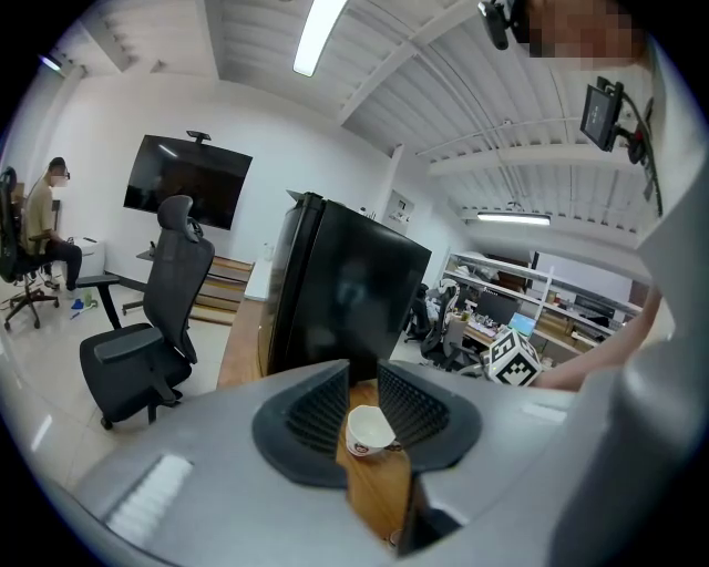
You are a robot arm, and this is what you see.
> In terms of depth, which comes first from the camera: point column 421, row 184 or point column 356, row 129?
Point column 356, row 129
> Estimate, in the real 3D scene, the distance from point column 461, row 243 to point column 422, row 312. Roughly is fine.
2.2 m
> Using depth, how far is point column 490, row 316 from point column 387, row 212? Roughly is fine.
2.1 m
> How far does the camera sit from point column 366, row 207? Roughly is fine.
2.1 m
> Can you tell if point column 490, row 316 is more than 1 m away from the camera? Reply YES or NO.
YES
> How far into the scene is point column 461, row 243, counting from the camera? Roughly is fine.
3.4 m
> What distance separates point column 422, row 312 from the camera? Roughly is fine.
2.4 m
